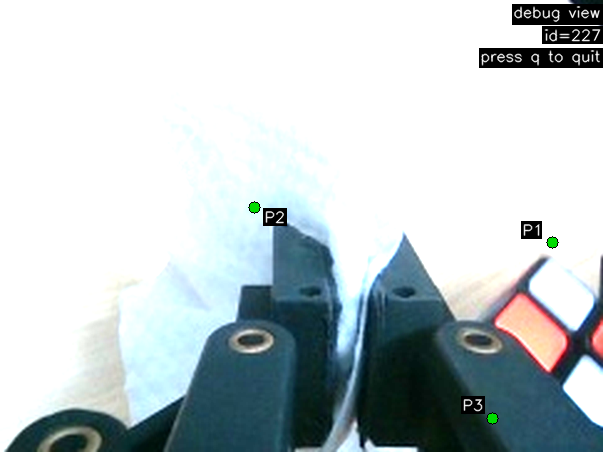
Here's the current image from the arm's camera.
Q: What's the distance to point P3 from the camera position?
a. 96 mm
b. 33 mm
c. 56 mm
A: c
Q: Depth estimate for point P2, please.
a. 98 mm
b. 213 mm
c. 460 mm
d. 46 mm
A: a
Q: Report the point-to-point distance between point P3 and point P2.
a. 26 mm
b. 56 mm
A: b
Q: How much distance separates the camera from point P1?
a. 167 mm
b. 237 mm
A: b
